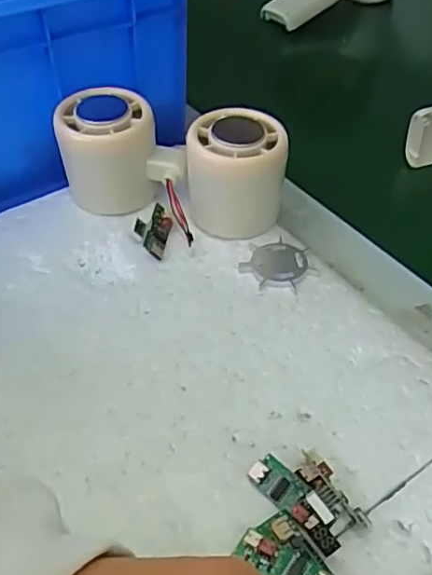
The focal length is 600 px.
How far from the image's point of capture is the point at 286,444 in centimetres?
26.3

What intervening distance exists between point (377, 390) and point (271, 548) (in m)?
0.098

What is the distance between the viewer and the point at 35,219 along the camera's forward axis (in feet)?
1.214

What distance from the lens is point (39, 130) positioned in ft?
1.227

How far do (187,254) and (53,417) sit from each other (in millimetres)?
122

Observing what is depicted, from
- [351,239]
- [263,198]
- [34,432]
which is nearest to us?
[34,432]

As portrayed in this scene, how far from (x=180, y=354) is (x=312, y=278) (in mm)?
88

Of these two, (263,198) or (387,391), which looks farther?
(263,198)

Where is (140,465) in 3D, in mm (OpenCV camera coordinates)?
(-33, 78, 257)

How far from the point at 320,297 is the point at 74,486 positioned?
159 mm

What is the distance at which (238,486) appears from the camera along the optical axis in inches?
9.79

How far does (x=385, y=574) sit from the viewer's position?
22.4 cm

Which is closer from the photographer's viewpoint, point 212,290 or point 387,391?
point 387,391

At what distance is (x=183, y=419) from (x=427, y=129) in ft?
0.908

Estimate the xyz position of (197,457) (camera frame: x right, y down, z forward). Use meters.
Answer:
(-0.008, 0.075, 0.260)

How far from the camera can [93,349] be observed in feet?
0.988

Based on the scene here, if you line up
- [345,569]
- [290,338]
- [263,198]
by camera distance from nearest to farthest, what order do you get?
[345,569]
[290,338]
[263,198]

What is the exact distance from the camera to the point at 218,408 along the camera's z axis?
27.5 centimetres

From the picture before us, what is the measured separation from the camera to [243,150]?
1.061 feet

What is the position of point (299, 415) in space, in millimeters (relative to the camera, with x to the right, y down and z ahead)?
(39, 60, 274)

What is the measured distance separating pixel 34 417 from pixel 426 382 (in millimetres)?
185

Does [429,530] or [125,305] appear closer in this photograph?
[429,530]

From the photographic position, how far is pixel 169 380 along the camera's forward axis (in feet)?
0.940
